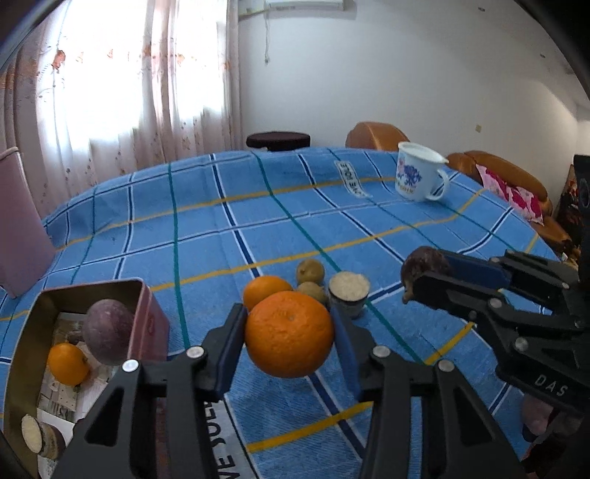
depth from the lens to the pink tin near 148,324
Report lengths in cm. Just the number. 12.5
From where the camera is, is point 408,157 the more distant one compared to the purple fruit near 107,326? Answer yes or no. yes
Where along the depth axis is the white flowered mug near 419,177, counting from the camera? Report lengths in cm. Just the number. 34.4
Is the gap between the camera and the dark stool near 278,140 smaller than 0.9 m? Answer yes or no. no
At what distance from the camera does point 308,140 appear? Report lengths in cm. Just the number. 187.2
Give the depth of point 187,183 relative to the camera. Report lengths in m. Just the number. 0.326
